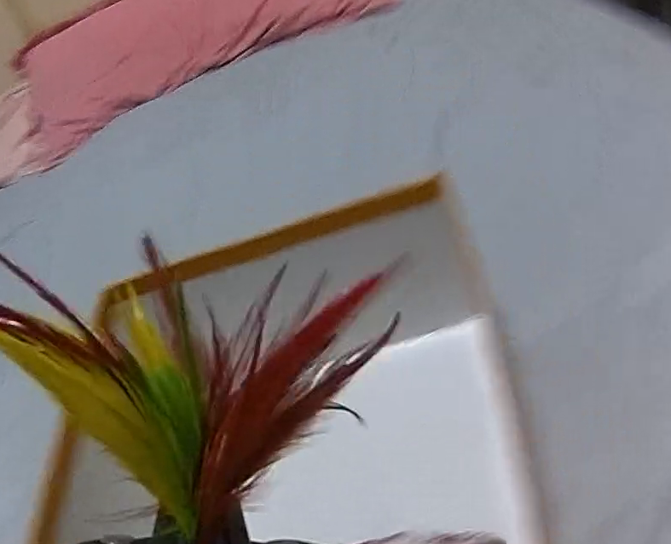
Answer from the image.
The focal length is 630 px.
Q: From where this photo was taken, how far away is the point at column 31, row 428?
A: It's about 49.3 centimeters away.
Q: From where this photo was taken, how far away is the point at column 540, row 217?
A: It's about 48.5 centimeters away.
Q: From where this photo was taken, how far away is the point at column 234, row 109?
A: It's about 86.1 centimeters away.
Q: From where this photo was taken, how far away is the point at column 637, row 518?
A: It's about 28.4 centimeters away.
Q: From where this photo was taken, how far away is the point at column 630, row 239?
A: It's about 43.5 centimeters away.
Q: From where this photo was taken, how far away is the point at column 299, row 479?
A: It's about 36.4 centimeters away.
